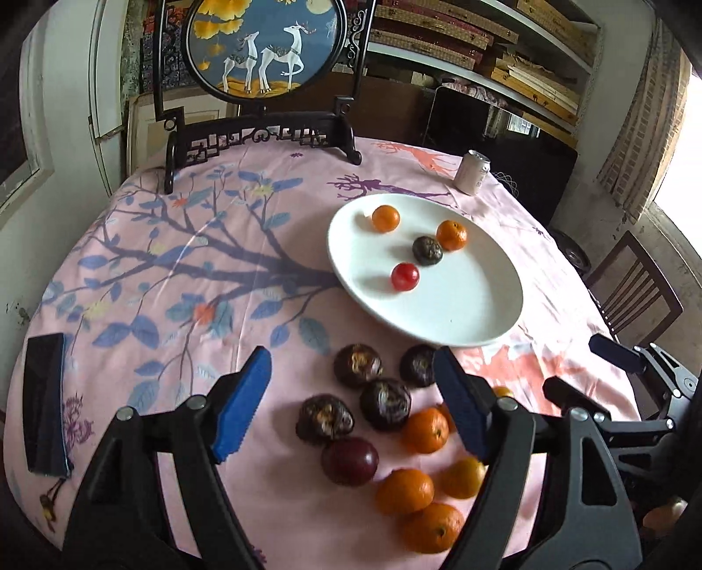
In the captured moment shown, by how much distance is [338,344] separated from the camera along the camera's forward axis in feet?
0.791

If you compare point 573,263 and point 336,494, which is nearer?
point 336,494

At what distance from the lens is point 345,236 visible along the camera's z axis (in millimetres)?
320

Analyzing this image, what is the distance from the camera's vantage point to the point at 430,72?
1.005m

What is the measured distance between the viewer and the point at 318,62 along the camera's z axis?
393mm

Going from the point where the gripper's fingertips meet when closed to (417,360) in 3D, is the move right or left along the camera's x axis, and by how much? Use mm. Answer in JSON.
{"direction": "right", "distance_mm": 58}

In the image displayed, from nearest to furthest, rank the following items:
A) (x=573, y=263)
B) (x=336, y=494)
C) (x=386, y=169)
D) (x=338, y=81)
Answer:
(x=336, y=494)
(x=386, y=169)
(x=338, y=81)
(x=573, y=263)

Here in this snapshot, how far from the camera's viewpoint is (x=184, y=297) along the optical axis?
24.1 cm

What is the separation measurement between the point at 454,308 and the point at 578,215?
1.590 meters

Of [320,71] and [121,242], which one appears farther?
[320,71]

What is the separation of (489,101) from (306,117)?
116.1 centimetres

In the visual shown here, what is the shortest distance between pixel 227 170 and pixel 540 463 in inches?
24.16

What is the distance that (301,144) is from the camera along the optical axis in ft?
1.681

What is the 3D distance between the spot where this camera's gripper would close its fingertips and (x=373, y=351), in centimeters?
10.0

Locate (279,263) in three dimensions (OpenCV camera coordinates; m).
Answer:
(-0.080, -0.017, 0.296)

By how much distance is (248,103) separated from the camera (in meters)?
0.391

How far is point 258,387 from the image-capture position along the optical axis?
10.0 centimetres

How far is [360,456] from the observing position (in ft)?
0.486

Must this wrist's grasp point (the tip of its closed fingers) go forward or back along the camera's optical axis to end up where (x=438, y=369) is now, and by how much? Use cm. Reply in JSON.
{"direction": "back", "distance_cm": 2.0}

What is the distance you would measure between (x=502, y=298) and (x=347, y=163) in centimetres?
39.5

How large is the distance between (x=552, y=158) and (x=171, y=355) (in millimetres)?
1716

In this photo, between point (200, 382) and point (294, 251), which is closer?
point (200, 382)

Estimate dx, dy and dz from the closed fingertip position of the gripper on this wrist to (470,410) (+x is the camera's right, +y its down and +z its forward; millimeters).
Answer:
(40, 9, -54)

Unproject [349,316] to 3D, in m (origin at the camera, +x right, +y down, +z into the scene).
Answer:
(-0.001, 0.038, 0.264)

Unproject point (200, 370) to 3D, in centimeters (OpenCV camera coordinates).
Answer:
(-12.8, 7.8, 19.4)

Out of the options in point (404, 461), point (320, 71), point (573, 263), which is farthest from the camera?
point (573, 263)

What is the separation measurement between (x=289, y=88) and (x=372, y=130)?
0.774 m
